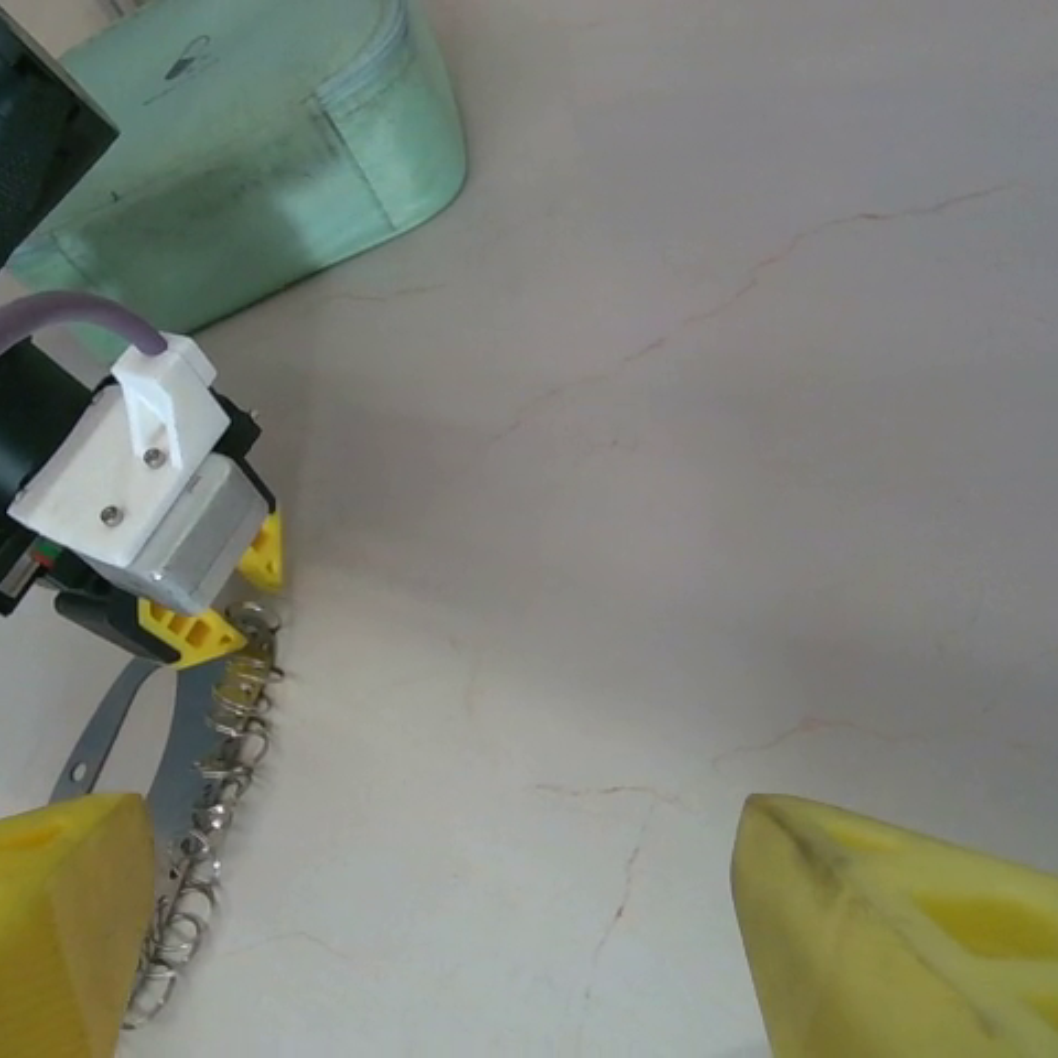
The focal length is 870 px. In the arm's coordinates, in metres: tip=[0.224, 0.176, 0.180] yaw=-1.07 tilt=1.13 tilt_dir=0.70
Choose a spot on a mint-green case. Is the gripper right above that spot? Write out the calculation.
Mint-green case: pixel (261, 177)
Spot straight below the gripper: (696, 1018)
Gap right in the picture: about -0.141 m
Gap up in the picture: about 0.360 m
Picture right, in the arm's axes = (cos(yaw), sin(yaw)) = (cos(-1.07), sin(-1.07)) = (0.480, -0.877)
Picture up, in the arm's axes = (-sin(yaw), cos(yaw)) = (0.877, 0.480)
Move = gap right * picture right + gap up * picture up = -0.141 * (0.480, -0.877) + 0.360 * (0.877, 0.480) = (0.248, 0.296) m
Target = tip + move = (0.224, 0.176) + (0.248, 0.296) = (0.472, 0.472) m
Length of the move = sqrt(0.248^2 + 0.296^2) = 0.386 m
Lined up (within 0.02 m)? 0.386 >= 0.02, so no
